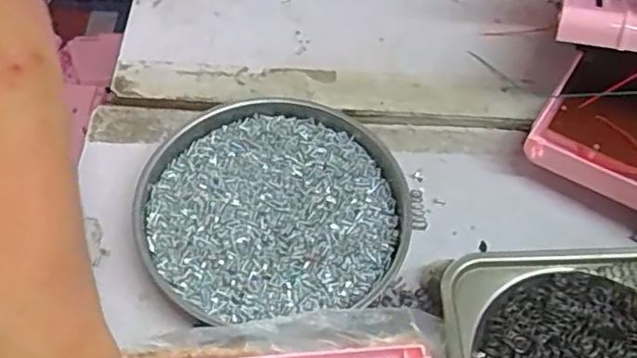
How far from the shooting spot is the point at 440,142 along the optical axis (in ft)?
1.280

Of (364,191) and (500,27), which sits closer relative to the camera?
(364,191)

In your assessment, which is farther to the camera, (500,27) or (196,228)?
(500,27)

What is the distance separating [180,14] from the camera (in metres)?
0.425

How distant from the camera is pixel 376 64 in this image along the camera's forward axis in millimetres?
410

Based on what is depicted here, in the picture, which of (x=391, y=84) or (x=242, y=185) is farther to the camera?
(x=391, y=84)

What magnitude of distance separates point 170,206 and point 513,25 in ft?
0.854

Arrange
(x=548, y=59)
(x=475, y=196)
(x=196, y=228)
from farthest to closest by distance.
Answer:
(x=548, y=59), (x=475, y=196), (x=196, y=228)

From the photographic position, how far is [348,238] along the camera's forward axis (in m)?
0.335

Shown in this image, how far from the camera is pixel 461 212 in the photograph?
1.193 ft

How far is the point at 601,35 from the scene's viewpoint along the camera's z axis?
334 mm

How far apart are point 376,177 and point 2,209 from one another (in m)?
0.195

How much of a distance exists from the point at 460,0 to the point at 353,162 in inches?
6.54

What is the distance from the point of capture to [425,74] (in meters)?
0.406

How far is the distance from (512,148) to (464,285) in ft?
0.391

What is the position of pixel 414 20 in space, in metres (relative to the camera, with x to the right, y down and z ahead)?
(0.064, -0.106, 0.436)

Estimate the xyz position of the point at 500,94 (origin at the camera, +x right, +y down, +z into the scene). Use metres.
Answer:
(0.113, -0.052, 0.402)

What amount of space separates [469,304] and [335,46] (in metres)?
0.193

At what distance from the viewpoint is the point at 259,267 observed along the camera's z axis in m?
0.330

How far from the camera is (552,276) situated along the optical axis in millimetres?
305

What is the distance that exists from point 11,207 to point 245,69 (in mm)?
204

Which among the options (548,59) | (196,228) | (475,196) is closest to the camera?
(196,228)

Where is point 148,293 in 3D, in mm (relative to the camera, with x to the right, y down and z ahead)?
(-85, 57, 324)
